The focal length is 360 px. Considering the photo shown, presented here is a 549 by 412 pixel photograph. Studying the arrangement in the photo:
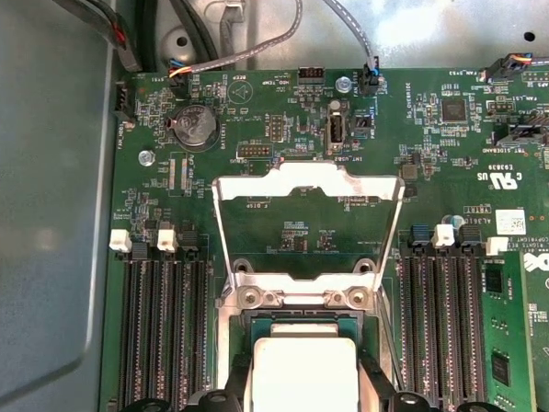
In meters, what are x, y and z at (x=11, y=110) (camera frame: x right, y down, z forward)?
(-0.084, -0.030, 0.116)

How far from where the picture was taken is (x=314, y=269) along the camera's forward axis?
164 mm

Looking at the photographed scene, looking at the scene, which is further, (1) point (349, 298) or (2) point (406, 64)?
(2) point (406, 64)

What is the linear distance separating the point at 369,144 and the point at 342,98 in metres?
0.03

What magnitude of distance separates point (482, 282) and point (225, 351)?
11.5cm

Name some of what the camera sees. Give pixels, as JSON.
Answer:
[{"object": "cover", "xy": [307, 177]}]

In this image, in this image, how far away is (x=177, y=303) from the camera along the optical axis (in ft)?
0.53

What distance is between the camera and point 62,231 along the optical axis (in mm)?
142

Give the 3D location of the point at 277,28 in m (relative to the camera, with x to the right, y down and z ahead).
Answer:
(0.002, -0.097, 0.199)

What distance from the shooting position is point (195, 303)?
162mm

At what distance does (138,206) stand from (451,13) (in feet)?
0.63

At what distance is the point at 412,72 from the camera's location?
6.89 inches

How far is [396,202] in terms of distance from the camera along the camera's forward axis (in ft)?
0.54

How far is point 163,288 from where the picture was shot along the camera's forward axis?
163 millimetres

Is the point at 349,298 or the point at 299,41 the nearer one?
the point at 349,298

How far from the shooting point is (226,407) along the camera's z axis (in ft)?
0.33

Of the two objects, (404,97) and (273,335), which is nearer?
(273,335)

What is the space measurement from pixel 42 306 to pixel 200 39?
148 mm
